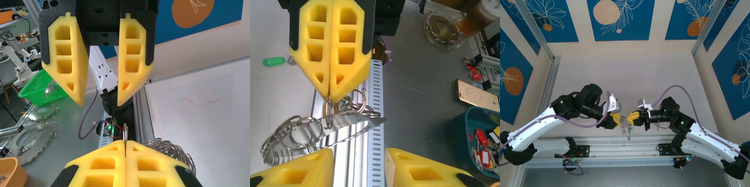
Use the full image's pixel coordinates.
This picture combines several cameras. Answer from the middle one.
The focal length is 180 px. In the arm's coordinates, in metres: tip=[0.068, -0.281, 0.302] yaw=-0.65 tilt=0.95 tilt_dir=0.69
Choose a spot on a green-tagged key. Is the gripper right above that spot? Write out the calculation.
Green-tagged key: pixel (274, 61)
Spot straight below the gripper: (315, 173)
Offset right in the image ≈ -0.118 m
Offset up in the image ≈ 0.234 m
Image right, in the arm's axes = (cos(yaw), sin(yaw)) = (cos(-0.65), sin(-0.65)) = (0.796, -0.605)
Image up, in the arm's axes = (-sin(yaw), cos(yaw)) = (0.605, 0.796)
Move = offset right * image right + offset up * image up = -0.118 * (0.796, -0.605) + 0.234 * (0.605, 0.796) = (0.048, 0.258) m
Goal = tip + move = (0.068, -0.281) + (0.048, 0.258) = (0.116, -0.023) m
Distance to move = sqrt(0.048^2 + 0.258^2) = 0.262 m
Lined up (within 0.02 m)? 0.262 >= 0.02, so no
